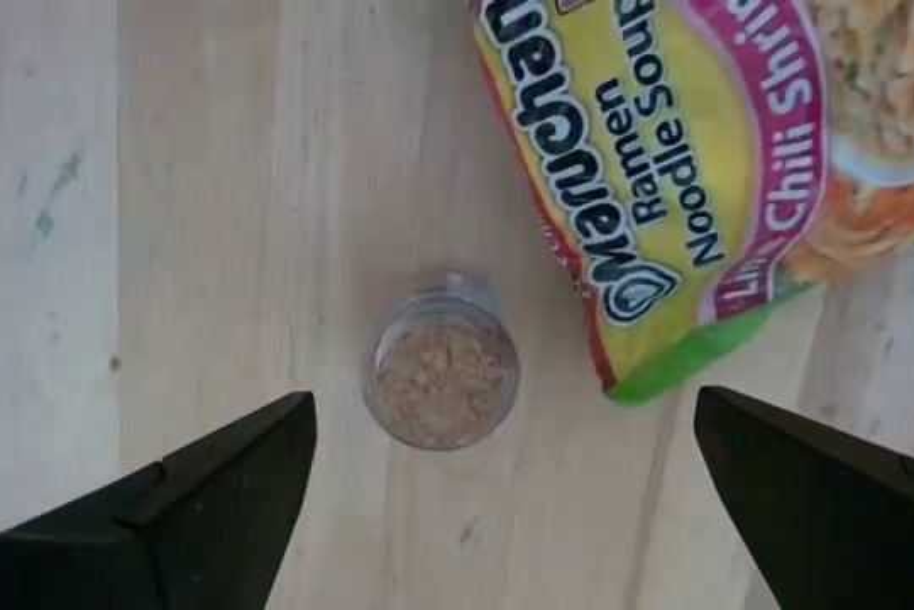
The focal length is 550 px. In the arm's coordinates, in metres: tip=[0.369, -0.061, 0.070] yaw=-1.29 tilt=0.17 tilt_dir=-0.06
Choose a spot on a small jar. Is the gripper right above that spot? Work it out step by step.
Small jar: at (442, 360)
Spot straight below the gripper: (491, 378)
Offset right in the picture ≈ -0.011 m
Offset up in the picture ≈ 0.004 m
Picture right, in the arm's axes = (cos(yaw), sin(yaw)) = (cos(-1.29), sin(-1.29)) = (0.277, -0.961)
Picture up, in the arm's axes = (-sin(yaw), cos(yaw)) = (0.961, 0.277)
Move = offset right * picture right + offset up * picture up = -0.011 * (0.277, -0.961) + 0.004 * (0.961, 0.277) = (0.001, 0.012) m
Target = tip + move = (0.369, -0.061) + (0.001, 0.012) = (0.370, -0.049) m
Distance to move = sqrt(0.001^2 + 0.012^2) = 0.012 m
Lined up (within 0.02 m)? 0.012 < 0.02, so yes
